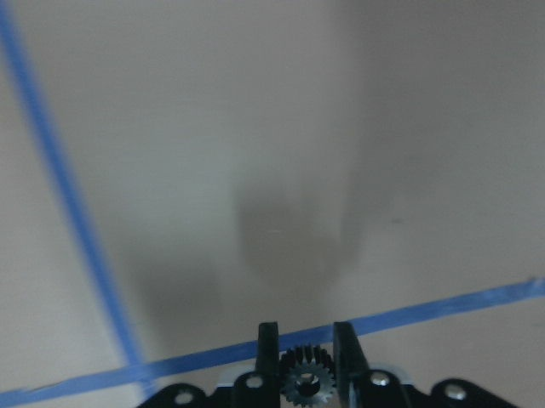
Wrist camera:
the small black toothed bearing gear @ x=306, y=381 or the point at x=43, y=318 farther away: The point at x=43, y=318
